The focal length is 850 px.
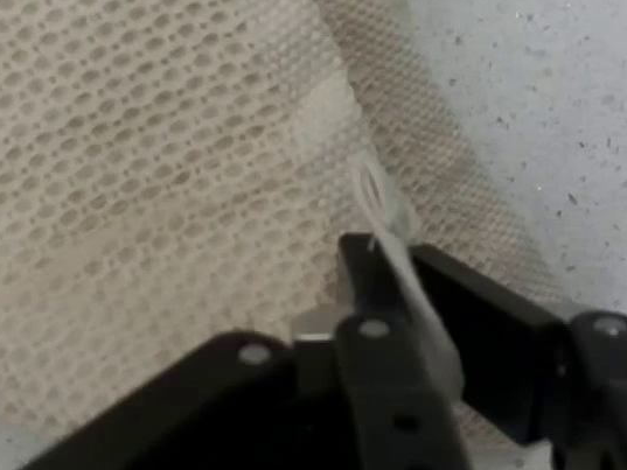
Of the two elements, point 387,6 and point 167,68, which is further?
point 387,6

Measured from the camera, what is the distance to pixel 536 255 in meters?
0.29

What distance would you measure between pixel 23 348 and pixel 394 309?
0.323 ft

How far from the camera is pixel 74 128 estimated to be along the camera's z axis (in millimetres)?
183

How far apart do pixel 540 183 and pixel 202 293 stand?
137 mm

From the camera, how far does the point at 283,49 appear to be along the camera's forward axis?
7.30 inches

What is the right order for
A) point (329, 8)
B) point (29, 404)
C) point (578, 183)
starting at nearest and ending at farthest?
1. point (29, 404)
2. point (329, 8)
3. point (578, 183)

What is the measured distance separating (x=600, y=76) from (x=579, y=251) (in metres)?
0.06

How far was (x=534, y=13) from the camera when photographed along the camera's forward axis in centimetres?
26.7

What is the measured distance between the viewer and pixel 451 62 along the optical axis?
0.26 meters

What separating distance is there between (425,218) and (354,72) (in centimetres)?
5.3

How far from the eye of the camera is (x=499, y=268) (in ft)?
0.92

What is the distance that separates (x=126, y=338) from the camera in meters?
0.20

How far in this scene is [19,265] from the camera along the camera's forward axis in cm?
19.3

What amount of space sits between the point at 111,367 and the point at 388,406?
0.368 feet

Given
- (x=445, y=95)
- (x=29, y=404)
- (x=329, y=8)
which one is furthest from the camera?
(x=445, y=95)

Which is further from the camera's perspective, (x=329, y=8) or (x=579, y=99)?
(x=579, y=99)

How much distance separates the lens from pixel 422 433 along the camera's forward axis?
96 mm

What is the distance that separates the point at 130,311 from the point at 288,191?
46 millimetres

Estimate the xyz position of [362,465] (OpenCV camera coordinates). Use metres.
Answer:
(0.005, 0.024, 0.090)

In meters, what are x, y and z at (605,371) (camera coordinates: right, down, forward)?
(0.037, 0.018, 0.115)

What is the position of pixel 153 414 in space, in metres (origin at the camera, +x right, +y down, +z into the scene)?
(-0.020, 0.022, 0.106)

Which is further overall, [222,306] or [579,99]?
[579,99]
